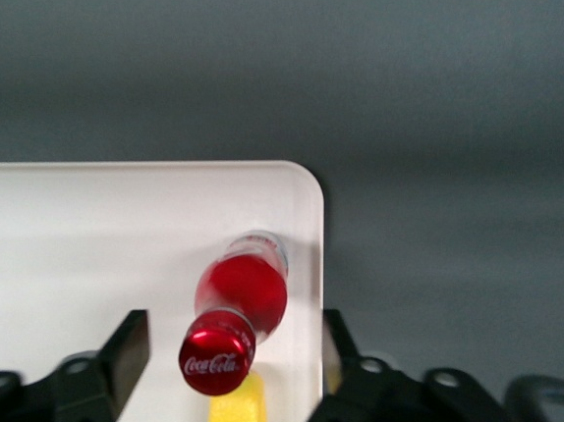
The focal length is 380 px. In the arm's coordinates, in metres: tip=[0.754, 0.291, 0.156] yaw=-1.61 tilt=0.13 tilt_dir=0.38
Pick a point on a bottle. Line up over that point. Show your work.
Bottle: pixel (242, 287)
Going straight down, the gripper lands at: (230, 323)
Error right in the image ≈ 0.002 m
Error up in the image ≈ 0.006 m
Image right, in the arm's axes = (cos(yaw), sin(yaw)) = (cos(-1.61), sin(-1.61)) = (-0.039, -0.999)
Image up, in the arm's axes = (-sin(yaw), cos(yaw)) = (0.999, -0.039)
Move = error right * image right + error up * image up = 0.002 * (-0.039, -0.999) + 0.006 * (0.999, -0.039) = (0.006, -0.002) m
New position = tip + move = (0.754, 0.291) + (0.006, -0.002) = (0.760, 0.289) m
Length of the move = sqrt(0.006^2 + (-0.002)^2) = 0.006 m
Lined up to begin with (within 0.02 m)? 0.006 < 0.02, so yes
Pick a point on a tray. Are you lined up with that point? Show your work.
Tray: pixel (49, 249)
Going straight down, the gripper lands at: (230, 323)
Error right in the image ≈ -0.175 m
Error up in the image ≈ 0.007 m
Image right, in the arm's axes = (cos(yaw), sin(yaw)) = (cos(-1.61), sin(-1.61)) = (-0.039, -0.999)
Image up, in the arm's axes = (-sin(yaw), cos(yaw)) = (0.999, -0.039)
Move = error right * image right + error up * image up = -0.175 * (-0.039, -0.999) + 0.007 * (0.999, -0.039) = (0.014, 0.175) m
New position = tip + move = (0.754, 0.291) + (0.014, 0.175) = (0.768, 0.466) m
Length of the move = sqrt(0.014^2 + 0.175^2) = 0.176 m
Lined up (within 0.02 m)? 0.176 >= 0.02, so no
